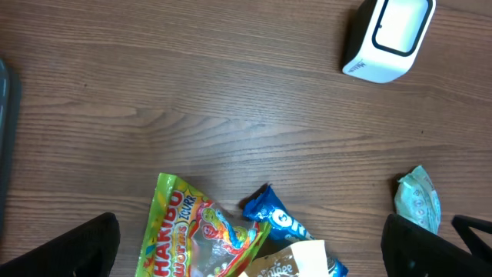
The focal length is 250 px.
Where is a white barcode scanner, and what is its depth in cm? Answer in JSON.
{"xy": [392, 21], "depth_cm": 34.9}
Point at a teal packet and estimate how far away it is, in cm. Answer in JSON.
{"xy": [417, 203], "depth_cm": 38.5}
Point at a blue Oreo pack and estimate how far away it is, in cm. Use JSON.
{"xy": [265, 208], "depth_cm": 34.9}
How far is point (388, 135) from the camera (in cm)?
42.7
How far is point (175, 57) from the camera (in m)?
0.367
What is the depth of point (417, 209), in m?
0.385
